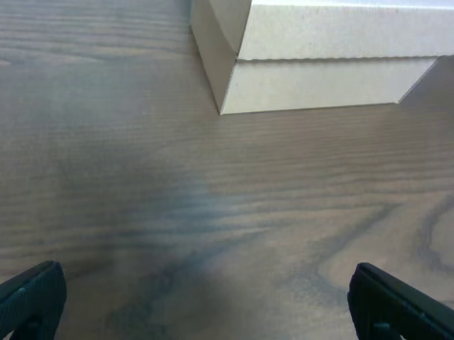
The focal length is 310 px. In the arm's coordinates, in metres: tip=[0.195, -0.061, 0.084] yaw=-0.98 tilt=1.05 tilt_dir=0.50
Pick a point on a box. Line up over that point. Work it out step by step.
Box: at (301, 53)
Going straight down, the gripper lands at: (175, 320)
Offset right in the picture ≈ 0.073 m
Offset up in the picture ≈ 0.164 m
Picture right, in the arm's axes = (cos(yaw), sin(yaw)) = (cos(-0.98), sin(-0.98)) = (0.557, -0.830)
Picture up, in the arm's axes = (-sin(yaw), cos(yaw)) = (0.830, 0.557)
Move = offset right × picture right + offset up × picture up = 0.073 × (0.557, -0.830) + 0.164 × (0.830, 0.557) = (0.177, 0.031) m
New position = tip + move = (0.195, -0.061) + (0.177, 0.031) = (0.372, -0.030) m
Distance to move = √(0.177² + 0.031²) = 0.180 m
Lined up already (within 0.02 m)? 0.180 ≥ 0.02, so no
